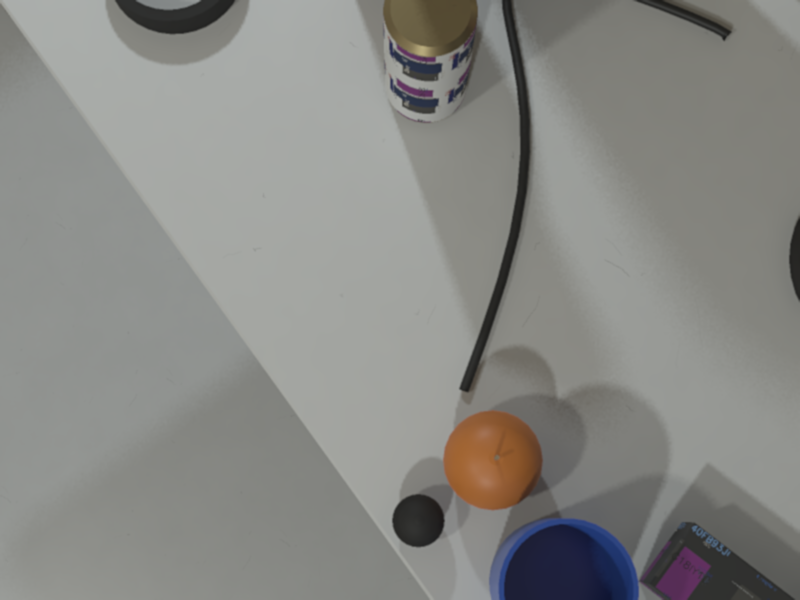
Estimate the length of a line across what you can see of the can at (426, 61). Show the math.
Actual size ≈ 5.0 cm
Opposite edges: (385, 61), (470, 61)
Apparent size = 470 - 385 = 85 px
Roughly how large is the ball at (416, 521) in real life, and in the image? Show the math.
Actual size ≈ 3.1 cm
Opposite edges: (400, 538), (436, 502)
Apparent size = √((436 - 400)² + (538 - 502)²) = 51 px
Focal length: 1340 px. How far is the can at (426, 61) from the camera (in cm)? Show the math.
Distance = focal length × actual size / apparent size = 1340 × 5.0 / 85 = 78.8 cm
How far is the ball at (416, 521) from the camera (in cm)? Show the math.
Distance = focal length × actual size / apparent size = 1340 × 3.1 / 51 = 81.5 cm
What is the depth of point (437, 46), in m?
0.74
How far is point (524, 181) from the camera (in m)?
0.86
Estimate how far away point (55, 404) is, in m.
1.44
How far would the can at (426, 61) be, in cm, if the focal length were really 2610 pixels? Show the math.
Distance = focal length × actual size / apparent size = 2610 × 5.0 / 85 = 153.5 cm
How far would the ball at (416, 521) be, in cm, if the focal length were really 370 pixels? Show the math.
Distance = focal length × actual size / apparent size = 370 × 3.1 / 51 = 22.5 cm
